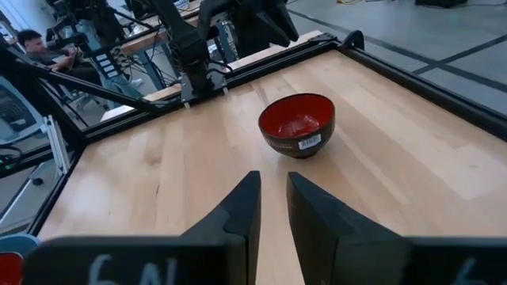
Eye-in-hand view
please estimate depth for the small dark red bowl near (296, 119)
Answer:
The depth is 42.6 centimeters.
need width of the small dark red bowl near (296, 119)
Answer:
Just about 11.0 centimeters.
